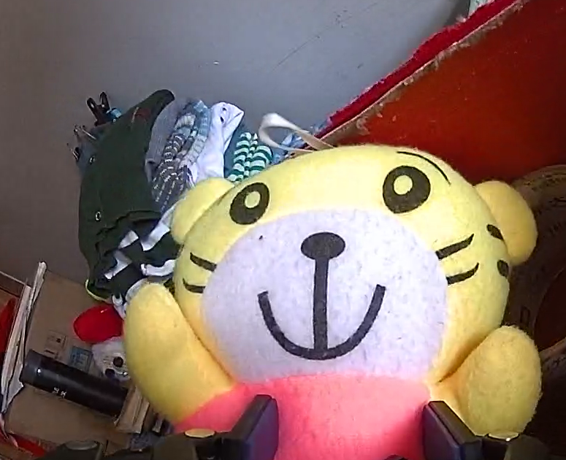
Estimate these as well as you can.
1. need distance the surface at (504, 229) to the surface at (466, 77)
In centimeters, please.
5.4 centimeters
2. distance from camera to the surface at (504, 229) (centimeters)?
17.9 centimeters
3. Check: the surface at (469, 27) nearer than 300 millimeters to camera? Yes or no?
Yes
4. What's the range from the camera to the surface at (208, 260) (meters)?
0.166 meters
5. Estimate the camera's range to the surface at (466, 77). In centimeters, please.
17.0 centimeters
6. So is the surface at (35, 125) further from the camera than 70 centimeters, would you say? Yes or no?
Yes
